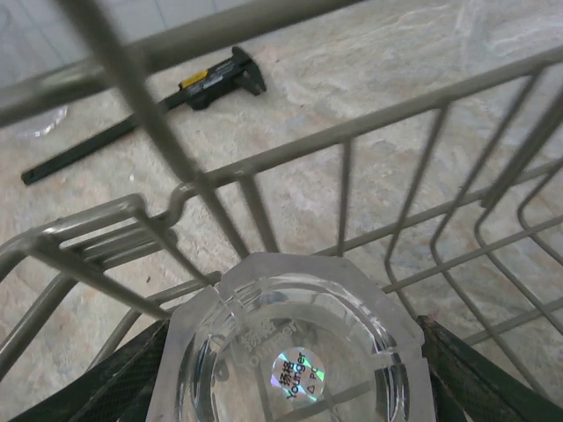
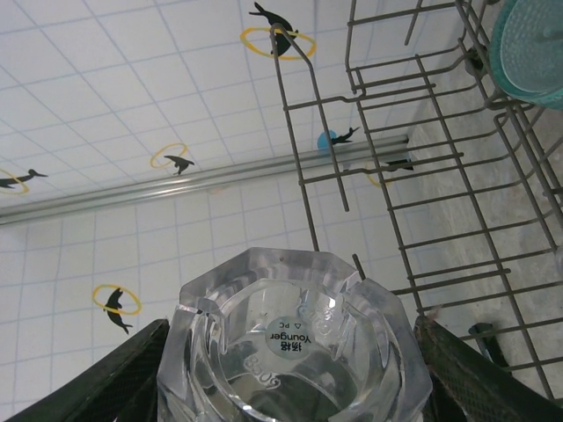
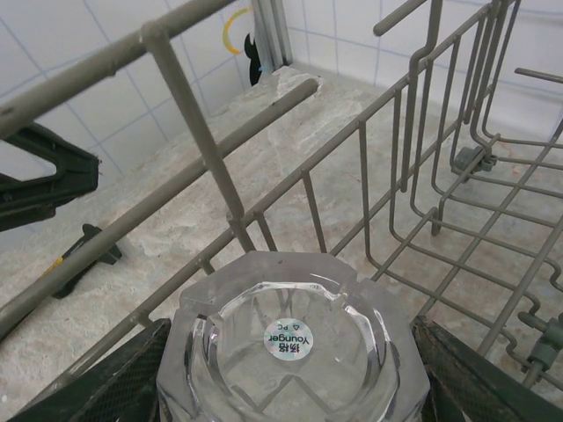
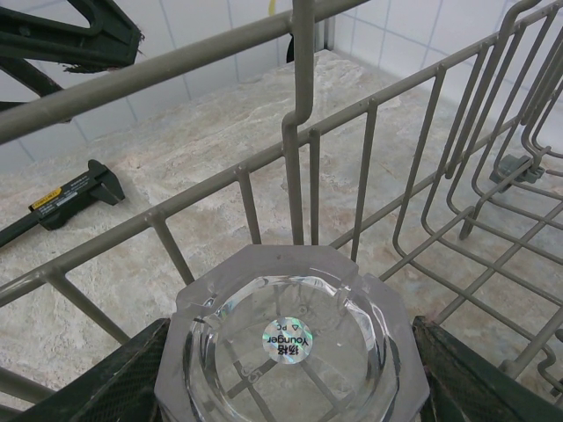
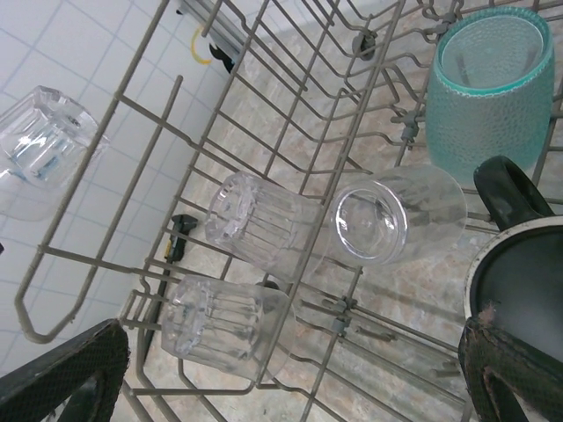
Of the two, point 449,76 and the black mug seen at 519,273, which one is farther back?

point 449,76

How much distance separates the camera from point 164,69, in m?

0.657

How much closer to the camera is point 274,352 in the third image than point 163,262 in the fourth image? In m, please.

0.191

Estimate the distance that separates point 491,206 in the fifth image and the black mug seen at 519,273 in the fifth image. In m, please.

0.038

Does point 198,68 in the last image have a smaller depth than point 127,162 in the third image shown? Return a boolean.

false

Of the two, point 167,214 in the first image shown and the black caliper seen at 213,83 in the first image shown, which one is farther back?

black caliper seen at 213,83 in the first image shown

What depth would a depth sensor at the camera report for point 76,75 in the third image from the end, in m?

0.068

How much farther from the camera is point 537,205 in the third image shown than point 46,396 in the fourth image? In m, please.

0.183

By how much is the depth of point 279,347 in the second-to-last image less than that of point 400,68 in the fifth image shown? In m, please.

0.298

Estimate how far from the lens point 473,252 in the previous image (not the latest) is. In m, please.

0.270

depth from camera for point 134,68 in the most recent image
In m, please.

0.249

